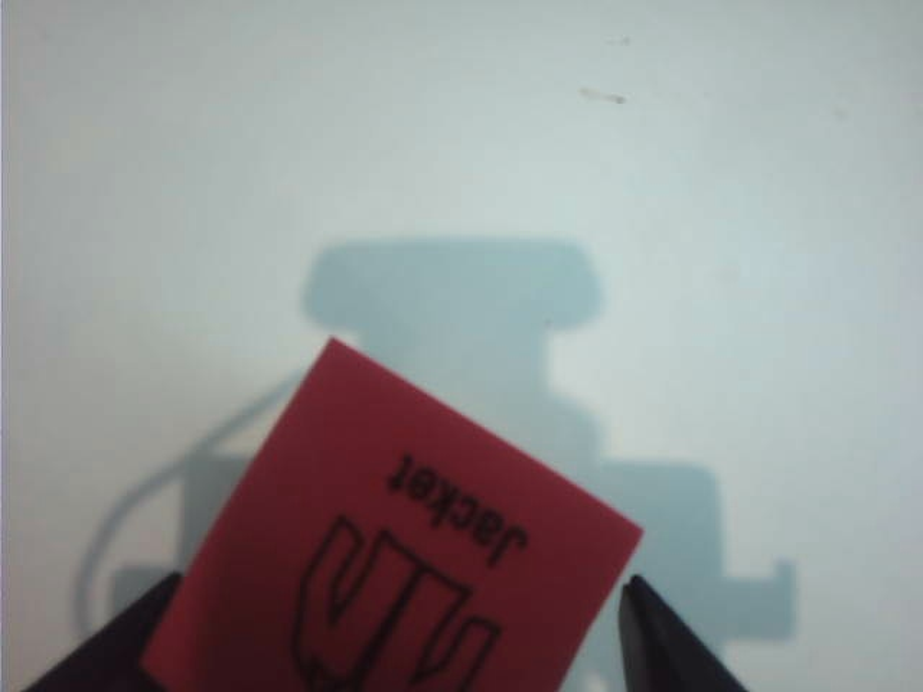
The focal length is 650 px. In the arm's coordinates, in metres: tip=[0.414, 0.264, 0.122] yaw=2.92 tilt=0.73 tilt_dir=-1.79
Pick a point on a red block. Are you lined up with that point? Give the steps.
Red block: at (392, 551)
Going straight down, the gripper lands at: (408, 599)
Gap right in the picture ≈ -0.001 m
Gap up in the picture ≈ 0.009 m
Picture right, in the arm's axes = (cos(yaw), sin(yaw)) = (cos(2.92), sin(2.92)) = (-0.976, 0.220)
Picture up, in the arm's axes = (-sin(yaw), cos(yaw)) = (-0.220, -0.976)
Move = gap right · picture right + gap up · picture up = -0.001 · (-0.976, 0.220) + 0.009 · (-0.220, -0.976) = (-0.001, -0.009) m
Goal = tip + move = (0.414, 0.264) + (-0.001, -0.009) = (0.413, 0.255) m
Distance to move = √((-0.001)² + (-0.009)²) = 0.009 m
Lined up (within 0.02 m)? 0.009 < 0.02, so yes
